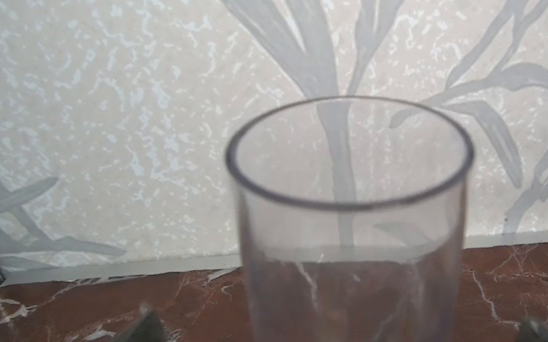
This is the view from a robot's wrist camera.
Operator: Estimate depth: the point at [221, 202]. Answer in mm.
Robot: 417 mm
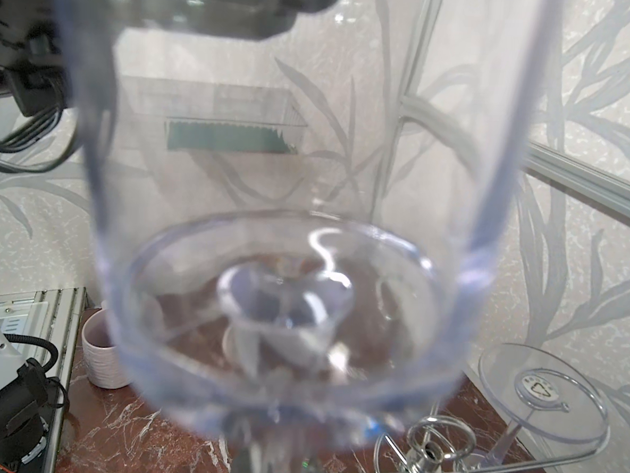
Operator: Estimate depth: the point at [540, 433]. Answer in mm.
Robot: 233 mm
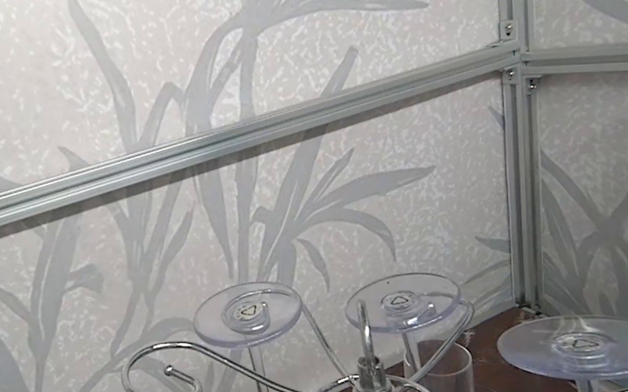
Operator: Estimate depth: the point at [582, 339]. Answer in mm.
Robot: 309 mm
